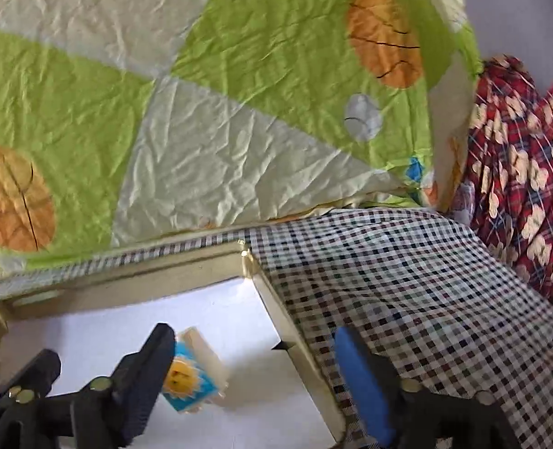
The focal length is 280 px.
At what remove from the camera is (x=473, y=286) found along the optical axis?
0.239 meters

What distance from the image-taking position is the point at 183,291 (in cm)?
25.2

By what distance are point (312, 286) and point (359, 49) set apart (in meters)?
0.317

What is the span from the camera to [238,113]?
1.012 feet

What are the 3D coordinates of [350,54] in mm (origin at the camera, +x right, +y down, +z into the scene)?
(102, -230, 320)

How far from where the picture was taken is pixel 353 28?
307mm

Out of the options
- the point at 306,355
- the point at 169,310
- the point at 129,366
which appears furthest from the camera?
the point at 169,310

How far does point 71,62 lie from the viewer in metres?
0.216

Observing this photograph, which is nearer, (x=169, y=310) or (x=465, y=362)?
(x=465, y=362)

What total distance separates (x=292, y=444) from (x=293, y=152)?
310mm

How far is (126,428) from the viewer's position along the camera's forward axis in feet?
0.181

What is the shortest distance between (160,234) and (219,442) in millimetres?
271

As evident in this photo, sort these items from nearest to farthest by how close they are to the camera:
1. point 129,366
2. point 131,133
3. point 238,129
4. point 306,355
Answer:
point 129,366 < point 306,355 < point 131,133 < point 238,129

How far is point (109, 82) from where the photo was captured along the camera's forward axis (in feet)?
0.801

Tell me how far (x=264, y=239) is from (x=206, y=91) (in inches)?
7.52

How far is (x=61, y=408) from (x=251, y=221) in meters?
0.324

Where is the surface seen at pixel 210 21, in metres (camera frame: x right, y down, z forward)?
(-0.069, -0.237, 0.256)

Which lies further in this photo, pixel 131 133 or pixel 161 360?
pixel 131 133

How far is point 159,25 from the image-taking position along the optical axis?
23.8 cm

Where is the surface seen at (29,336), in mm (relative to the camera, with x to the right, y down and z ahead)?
(-251, 107, 186)

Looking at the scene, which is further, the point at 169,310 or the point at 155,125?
the point at 155,125

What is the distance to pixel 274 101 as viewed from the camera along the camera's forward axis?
1.036 feet

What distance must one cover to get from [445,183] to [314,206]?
12.30 inches
